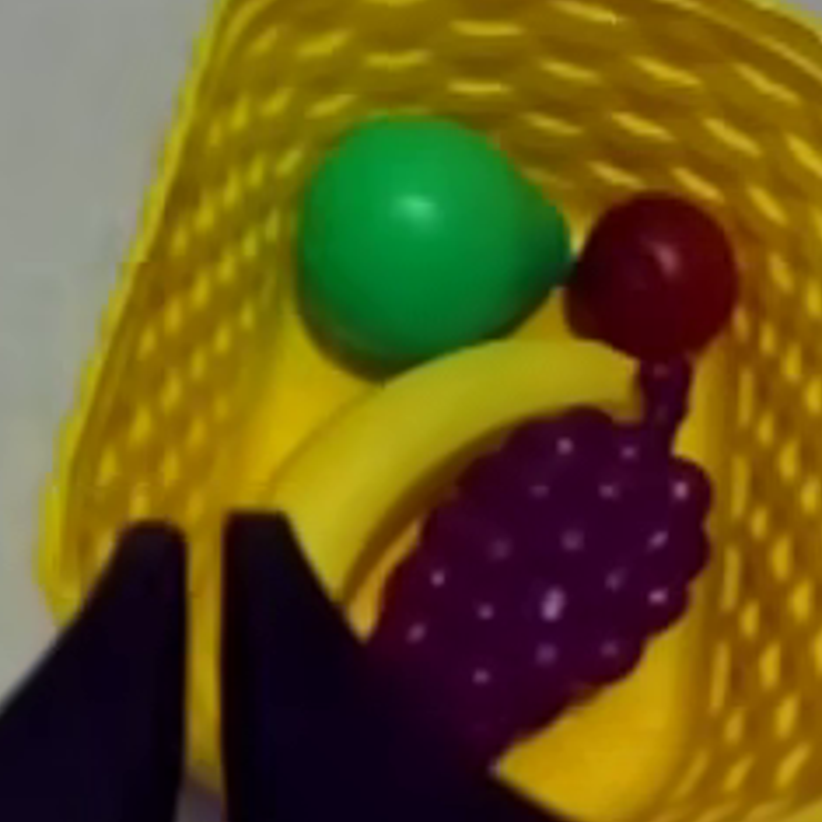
A graduated filter darkens the photo progressively toward its top edge. Which of the pear or the banana gets darkened more?
A. the pear B. the banana
-> A. the pear
To drag the small red fruit at (659, 274) away from the pear, should I pull it leftward in the picture?
A. yes B. no
-> B. no
After img = np.fliplr(img), which side of the banana is the small red fruit at (659, 274) on, left or right?
A. left B. right
-> A. left
